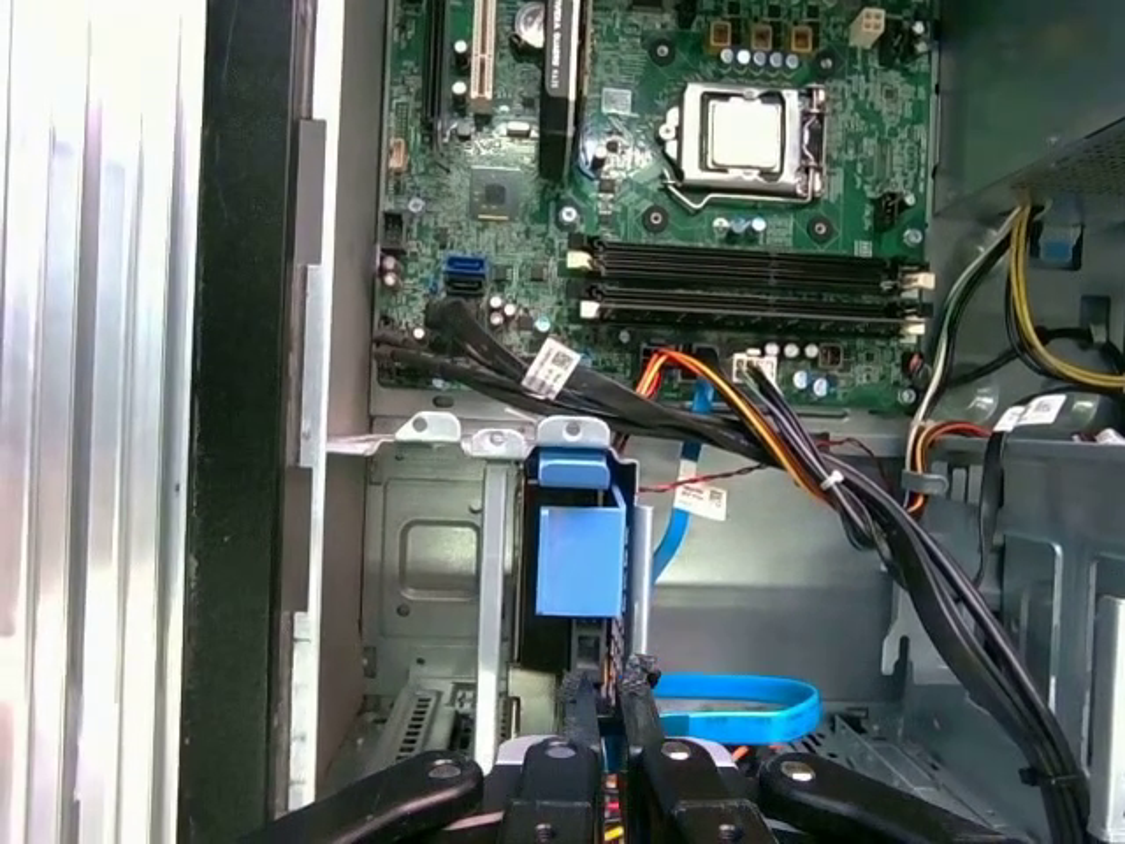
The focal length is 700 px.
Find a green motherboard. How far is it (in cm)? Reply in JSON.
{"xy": [466, 189], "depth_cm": 30.2}
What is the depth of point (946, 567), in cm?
23.7
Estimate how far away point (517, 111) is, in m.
0.30
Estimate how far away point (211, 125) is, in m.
0.14
